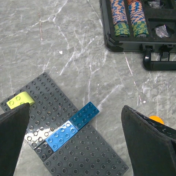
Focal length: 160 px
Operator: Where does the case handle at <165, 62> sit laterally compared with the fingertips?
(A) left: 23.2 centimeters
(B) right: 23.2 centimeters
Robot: B
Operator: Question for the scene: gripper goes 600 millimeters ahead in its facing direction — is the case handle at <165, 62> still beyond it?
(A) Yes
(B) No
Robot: B
